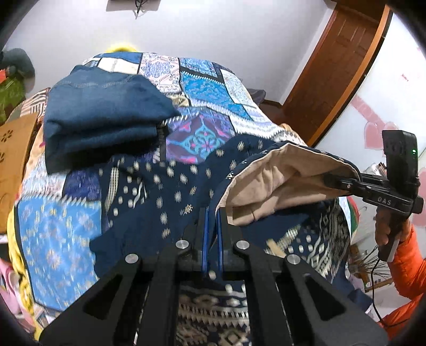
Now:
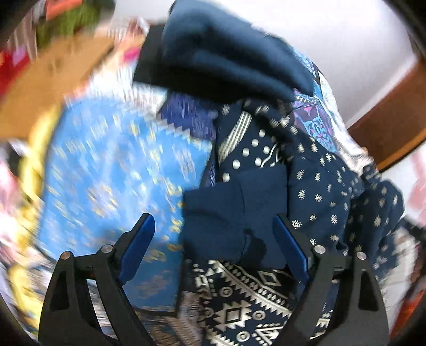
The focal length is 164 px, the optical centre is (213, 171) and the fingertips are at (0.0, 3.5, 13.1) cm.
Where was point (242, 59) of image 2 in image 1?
[95, 130]
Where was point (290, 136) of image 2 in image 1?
[144, 174]
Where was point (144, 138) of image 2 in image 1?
[60, 214]
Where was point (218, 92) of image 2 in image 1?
[102, 152]
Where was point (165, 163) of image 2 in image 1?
[75, 227]
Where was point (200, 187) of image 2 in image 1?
[100, 235]
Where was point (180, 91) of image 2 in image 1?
[75, 166]
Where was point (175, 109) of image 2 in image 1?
[74, 183]
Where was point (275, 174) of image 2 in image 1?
[136, 211]
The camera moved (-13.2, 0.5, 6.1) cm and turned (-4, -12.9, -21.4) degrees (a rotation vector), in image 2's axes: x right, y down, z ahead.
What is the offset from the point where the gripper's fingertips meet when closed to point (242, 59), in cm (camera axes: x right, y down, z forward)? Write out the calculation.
Match in image 1: (95, 130)
Lens distortion: too large to triangulate
Depth by eye ≈ 16.1 cm
Right of the camera ≈ 3.5 cm
Down from the camera ≈ -13.5 cm
From the fingertips = (right, down, depth) − fingertips = (3.5, -13.5, 16.1) − (0.0, 3.5, 13.1) = (3.5, -17.0, 3.0) cm
If I closed now, would that point be between the fingertips? no
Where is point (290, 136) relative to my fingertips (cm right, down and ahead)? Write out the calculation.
Match in image 1: (144, 174)
Lens distortion: too large to triangulate
Depth by eye ≈ 18.6 cm
Right of the camera ≈ 9.7 cm
Down from the camera ≈ -4.4 cm
From the fingertips = (right, down, depth) − fingertips = (9.7, -4.4, 18.6) − (0.0, 3.5, 13.1) = (9.7, -7.9, 5.5) cm
If I closed now, would that point be between the fingertips? no
